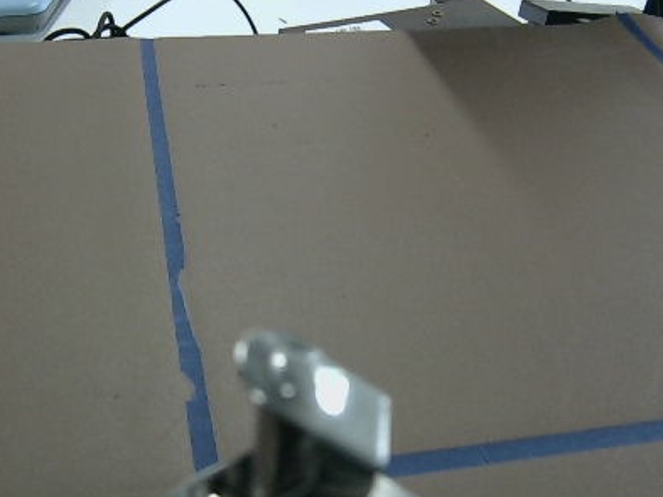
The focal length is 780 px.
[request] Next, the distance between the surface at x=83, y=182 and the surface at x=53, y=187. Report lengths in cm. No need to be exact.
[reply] Close to 2 cm.
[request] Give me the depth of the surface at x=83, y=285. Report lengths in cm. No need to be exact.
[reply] Approximately 38 cm.
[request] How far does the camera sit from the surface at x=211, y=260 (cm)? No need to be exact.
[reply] It's about 40 cm away.
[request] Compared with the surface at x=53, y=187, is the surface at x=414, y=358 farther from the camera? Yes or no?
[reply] no
